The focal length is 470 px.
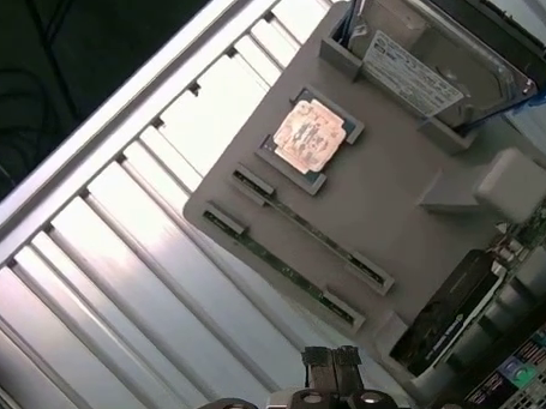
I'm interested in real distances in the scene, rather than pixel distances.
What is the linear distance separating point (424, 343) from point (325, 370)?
183mm

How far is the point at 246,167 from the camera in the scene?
0.36m

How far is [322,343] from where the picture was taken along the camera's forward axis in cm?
37.1

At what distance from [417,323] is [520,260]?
84 mm

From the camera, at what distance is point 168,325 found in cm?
38.0

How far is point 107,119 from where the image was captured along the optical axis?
379 millimetres

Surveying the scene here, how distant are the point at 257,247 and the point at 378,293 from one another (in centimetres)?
10.0

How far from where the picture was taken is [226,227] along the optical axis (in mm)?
345

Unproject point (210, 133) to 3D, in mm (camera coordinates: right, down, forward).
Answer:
(-48, -55, 378)

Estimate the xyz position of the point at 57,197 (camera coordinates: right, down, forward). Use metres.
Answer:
(-0.170, -0.005, 0.384)

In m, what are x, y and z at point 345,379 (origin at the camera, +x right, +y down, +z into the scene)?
(0.020, 0.049, 0.130)

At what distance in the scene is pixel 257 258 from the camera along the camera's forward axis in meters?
0.37

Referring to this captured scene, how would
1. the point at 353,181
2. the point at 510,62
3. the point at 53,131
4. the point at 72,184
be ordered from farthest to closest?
1. the point at 53,131
2. the point at 72,184
3. the point at 353,181
4. the point at 510,62

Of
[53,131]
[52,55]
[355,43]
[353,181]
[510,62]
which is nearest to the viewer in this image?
[510,62]

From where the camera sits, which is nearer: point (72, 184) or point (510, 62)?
point (510, 62)

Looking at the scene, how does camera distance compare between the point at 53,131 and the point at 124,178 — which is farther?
the point at 53,131

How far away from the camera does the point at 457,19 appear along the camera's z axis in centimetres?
21.3

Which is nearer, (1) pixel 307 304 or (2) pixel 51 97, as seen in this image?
(1) pixel 307 304

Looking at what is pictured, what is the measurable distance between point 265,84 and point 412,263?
0.595 ft

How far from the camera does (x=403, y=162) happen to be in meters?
0.36

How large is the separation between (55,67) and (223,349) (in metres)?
1.01

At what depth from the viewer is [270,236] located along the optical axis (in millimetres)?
364

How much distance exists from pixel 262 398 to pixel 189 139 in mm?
214
